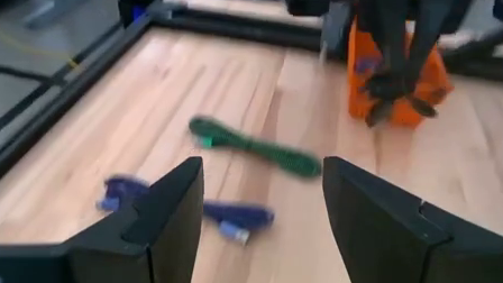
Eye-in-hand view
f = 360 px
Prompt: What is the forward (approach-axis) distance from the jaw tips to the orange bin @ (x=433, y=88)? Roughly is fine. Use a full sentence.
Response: The remaining forward travel before the fingers are even with the orange bin @ (x=433, y=88) is 12 inches.

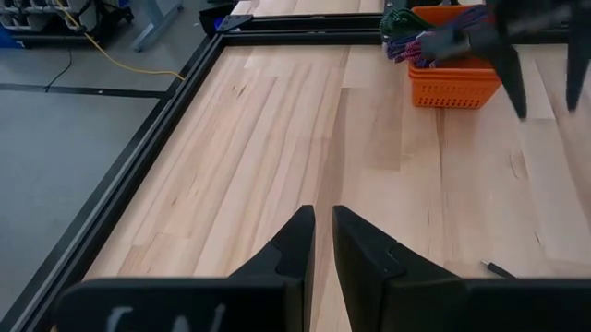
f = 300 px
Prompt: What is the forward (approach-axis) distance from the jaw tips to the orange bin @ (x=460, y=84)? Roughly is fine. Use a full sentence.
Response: The remaining forward travel before the fingers are even with the orange bin @ (x=460, y=84) is 11 inches.

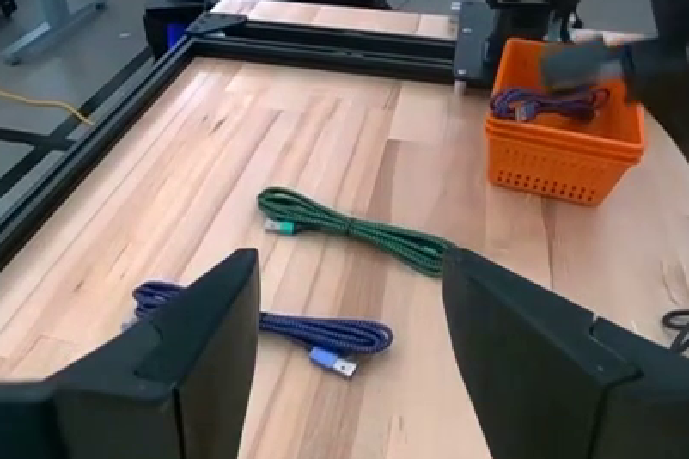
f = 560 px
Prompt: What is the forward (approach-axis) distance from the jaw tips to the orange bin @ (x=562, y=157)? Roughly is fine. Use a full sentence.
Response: The remaining forward travel before the fingers are even with the orange bin @ (x=562, y=157) is 12 inches.

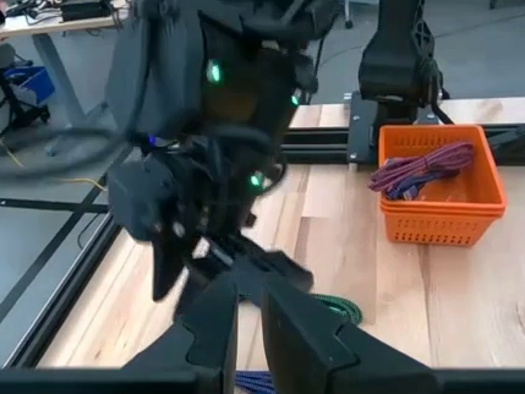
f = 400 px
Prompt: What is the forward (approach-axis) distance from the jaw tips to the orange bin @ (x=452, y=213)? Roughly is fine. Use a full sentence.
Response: The remaining forward travel before the fingers are even with the orange bin @ (x=452, y=213) is 11 inches.

